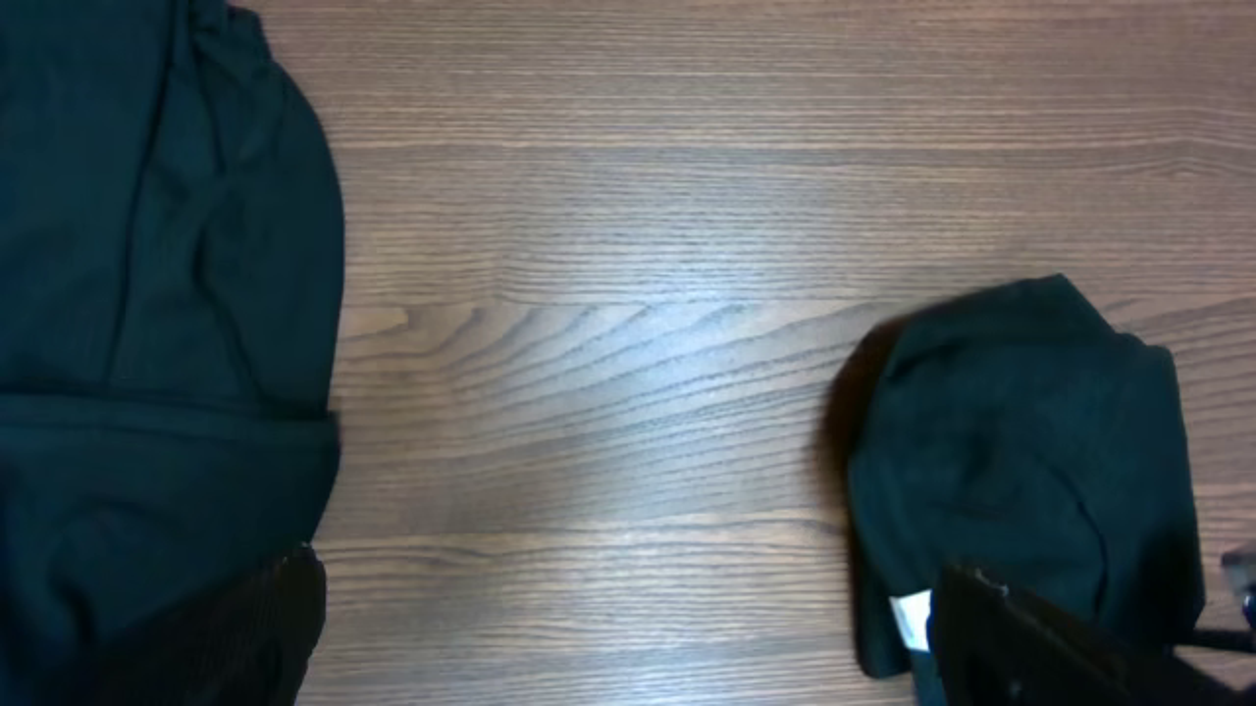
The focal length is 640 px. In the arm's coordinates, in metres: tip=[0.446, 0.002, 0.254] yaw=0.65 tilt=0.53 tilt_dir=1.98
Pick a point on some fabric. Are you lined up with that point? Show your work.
Fabric: at (171, 218)
Where the gripper would land: (563, 441)
Gap right in the image ≈ -0.188 m
Gap up in the image ≈ 0.108 m
Image right, in the arm's axes = (cos(yaw), sin(yaw)) = (cos(0.65), sin(0.65)) = (0.796, 0.605)
Image up, in the arm's axes = (-sin(yaw), cos(yaw)) = (-0.605, 0.796)
Move = gap right · image right + gap up · image up = -0.188 · (0.796, 0.605) + 0.108 · (-0.605, 0.796) = (-0.215, -0.028) m
Goal = tip + move = (0.446, 0.002) + (-0.215, -0.028) = (0.231, -0.026) m
Length of the move = √((-0.215)² + (-0.028)²) = 0.217 m
Lined up (within 0.02 m)? 0.217 ≥ 0.02, so no
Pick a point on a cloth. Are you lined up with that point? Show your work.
Cloth: at (1023, 469)
Where the gripper would land: (563, 441)
Gap right in the image ≈ 0.239 m
Gap up in the image ≈ -0.012 m
Image right, in the arm's axes = (cos(yaw), sin(yaw)) = (cos(0.65), sin(0.65)) = (0.796, 0.605)
Image up, in the arm's axes = (-sin(yaw), cos(yaw)) = (-0.605, 0.796)
Move = gap right · image right + gap up · image up = 0.239 · (0.796, 0.605) + (-0.012) · (-0.605, 0.796) = (0.198, 0.135) m
Goal = tip + move = (0.446, 0.002) + (0.198, 0.135) = (0.644, 0.137) m
Length of the move = √(0.198² + 0.135²) = 0.240 m
Lined up (within 0.02 m)? 0.240 ≥ 0.02, so no
